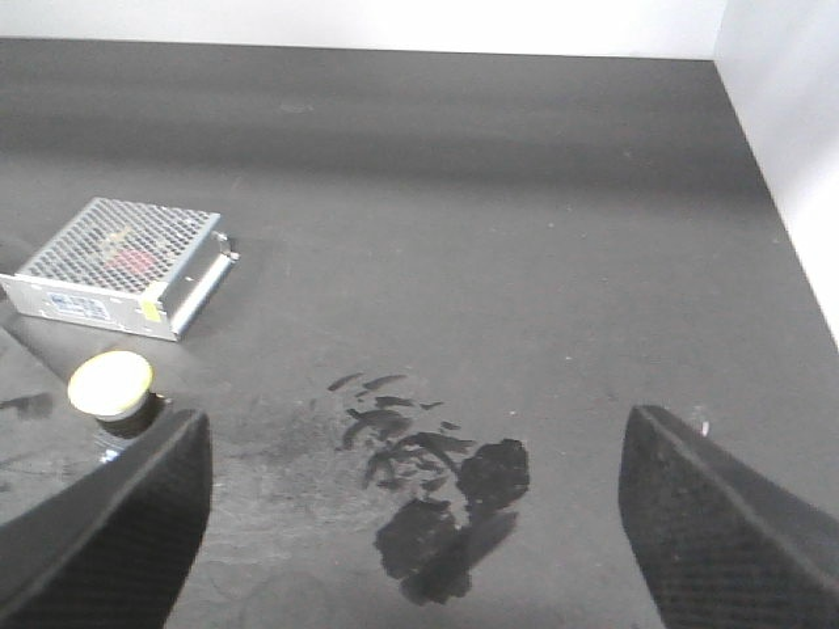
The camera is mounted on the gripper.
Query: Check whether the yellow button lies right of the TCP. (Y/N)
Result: N
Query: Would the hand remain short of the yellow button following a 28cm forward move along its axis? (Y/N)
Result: N
